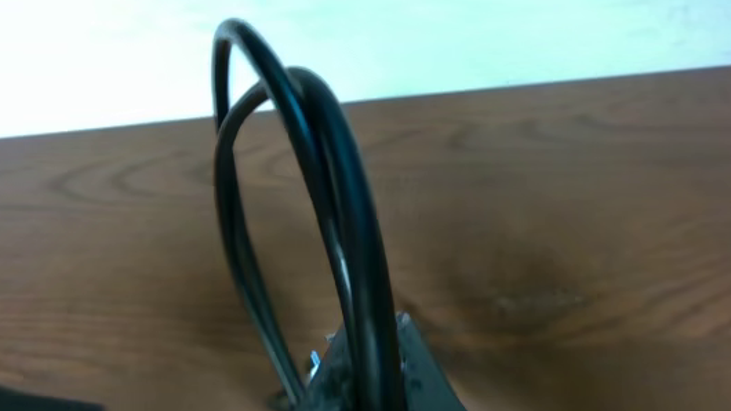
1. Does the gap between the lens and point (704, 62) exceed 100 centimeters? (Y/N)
N.
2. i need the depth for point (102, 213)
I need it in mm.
I'd say 563 millimeters.
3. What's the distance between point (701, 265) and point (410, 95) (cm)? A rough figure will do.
About 39 centimeters, straight-line.
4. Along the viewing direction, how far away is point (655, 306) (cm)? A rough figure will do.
Around 42 centimeters.
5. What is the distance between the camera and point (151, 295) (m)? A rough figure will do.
It's about 0.49 meters away.
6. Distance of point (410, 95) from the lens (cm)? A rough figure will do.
61 centimeters.
